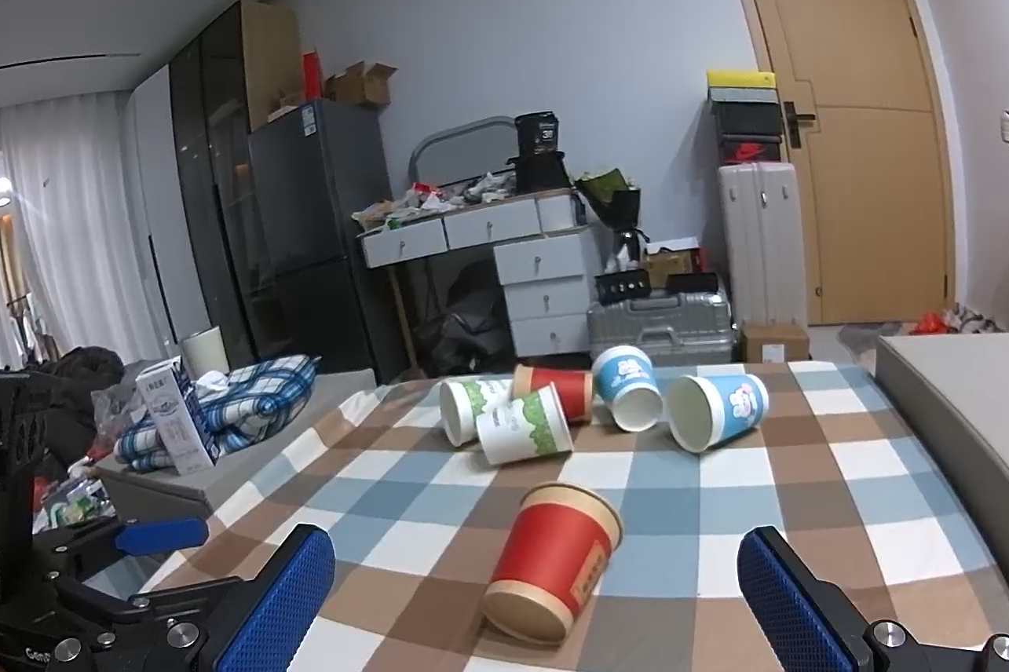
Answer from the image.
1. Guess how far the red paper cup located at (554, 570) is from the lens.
24.8 cm
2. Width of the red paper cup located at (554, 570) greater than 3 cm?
yes
